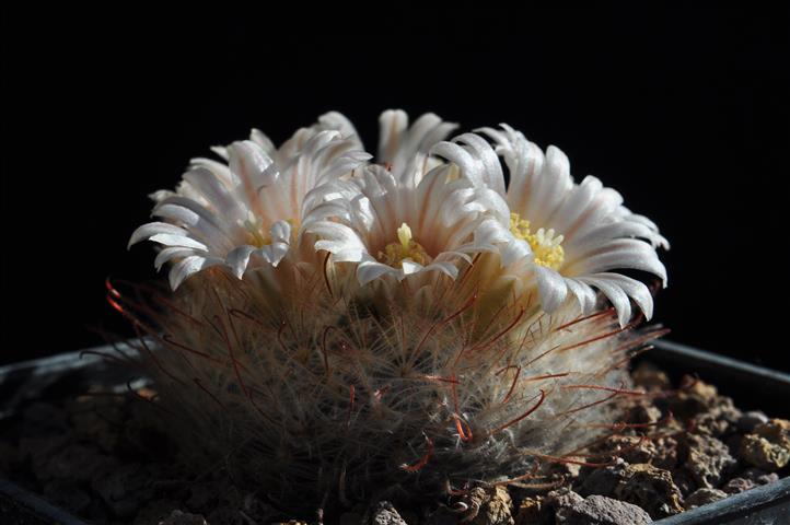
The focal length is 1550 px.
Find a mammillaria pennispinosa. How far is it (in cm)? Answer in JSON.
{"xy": [390, 307], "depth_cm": 14.6}
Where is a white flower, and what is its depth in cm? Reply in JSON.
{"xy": [250, 200], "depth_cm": 15.1}
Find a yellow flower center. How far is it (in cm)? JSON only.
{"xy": [539, 242], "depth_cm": 15.1}
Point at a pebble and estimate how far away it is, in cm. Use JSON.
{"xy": [649, 490], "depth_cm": 14.9}
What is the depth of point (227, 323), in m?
0.151
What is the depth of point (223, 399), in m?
0.151
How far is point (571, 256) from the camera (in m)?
0.152
